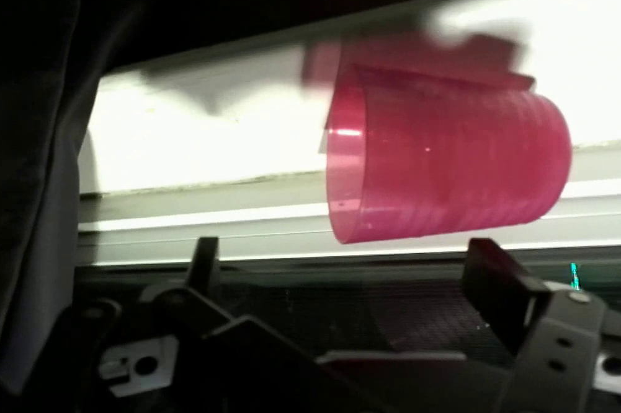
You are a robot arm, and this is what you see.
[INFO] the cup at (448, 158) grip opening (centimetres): 6.4
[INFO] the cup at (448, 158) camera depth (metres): 0.173
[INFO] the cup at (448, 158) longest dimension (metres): 0.107
